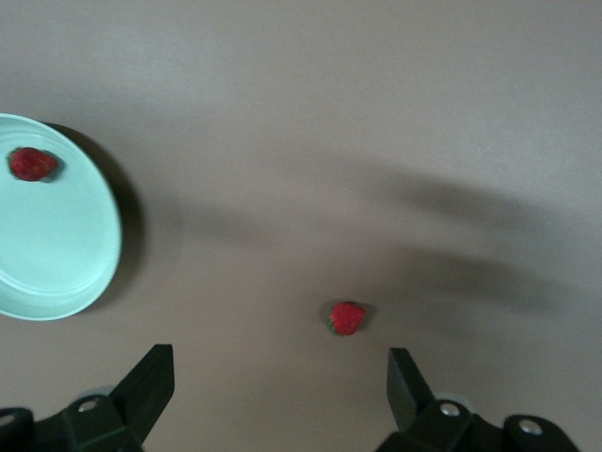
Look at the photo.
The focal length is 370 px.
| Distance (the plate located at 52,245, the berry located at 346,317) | 12 in. |
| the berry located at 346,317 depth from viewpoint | 13 in. |
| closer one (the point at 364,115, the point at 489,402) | The point at 364,115. |
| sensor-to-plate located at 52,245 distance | 14 in. |
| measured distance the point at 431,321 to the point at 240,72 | 12 in. |
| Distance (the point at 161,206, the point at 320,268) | 6 in. |
